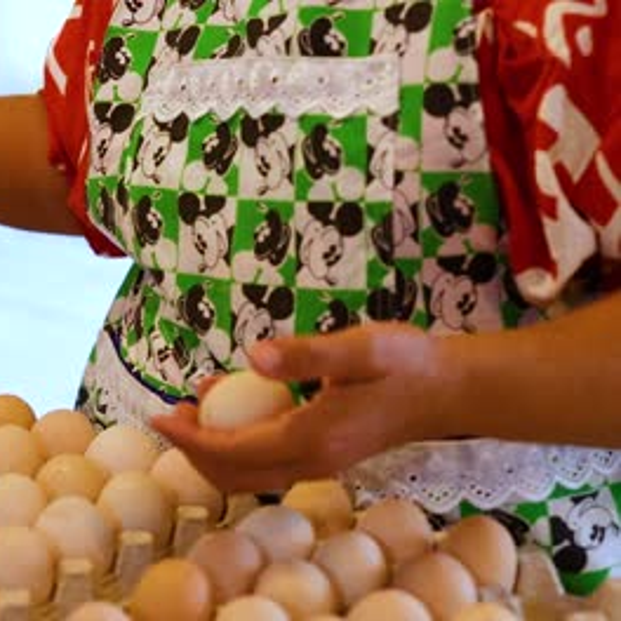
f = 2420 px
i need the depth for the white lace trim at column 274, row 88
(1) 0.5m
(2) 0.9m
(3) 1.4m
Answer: 3
